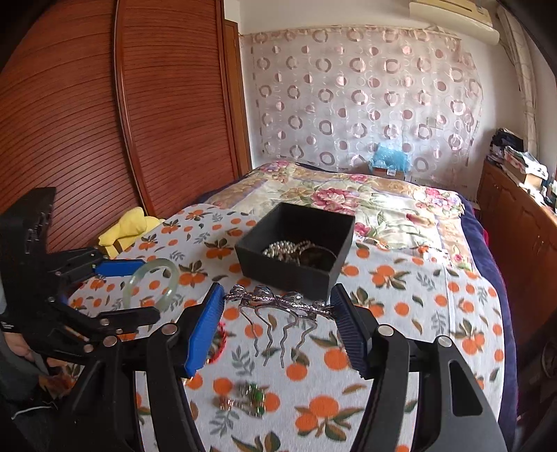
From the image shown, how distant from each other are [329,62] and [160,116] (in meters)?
1.590

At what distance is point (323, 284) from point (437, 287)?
7.10 inches

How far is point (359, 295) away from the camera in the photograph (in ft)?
0.841

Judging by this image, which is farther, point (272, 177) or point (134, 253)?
point (272, 177)

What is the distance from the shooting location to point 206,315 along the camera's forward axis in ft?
0.292

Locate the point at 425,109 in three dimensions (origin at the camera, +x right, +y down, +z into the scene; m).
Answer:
(1.293, -1.094, 1.300)

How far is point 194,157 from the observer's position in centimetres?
107.6

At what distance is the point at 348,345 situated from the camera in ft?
0.273

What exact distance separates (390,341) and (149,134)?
1.077 metres

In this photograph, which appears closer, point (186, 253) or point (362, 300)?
point (362, 300)

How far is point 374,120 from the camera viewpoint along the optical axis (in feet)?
5.293

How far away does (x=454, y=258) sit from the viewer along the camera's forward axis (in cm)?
63.0

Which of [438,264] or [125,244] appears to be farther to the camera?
[125,244]

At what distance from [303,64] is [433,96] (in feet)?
4.063

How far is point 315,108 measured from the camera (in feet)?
5.843

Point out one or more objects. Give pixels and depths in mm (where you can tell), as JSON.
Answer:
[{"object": "silver hair comb", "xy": [278, 303], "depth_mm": 123}, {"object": "black box", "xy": [296, 257]}]

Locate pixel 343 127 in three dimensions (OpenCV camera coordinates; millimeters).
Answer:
(627, -1010, 1780)

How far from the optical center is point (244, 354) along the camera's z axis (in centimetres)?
20.6
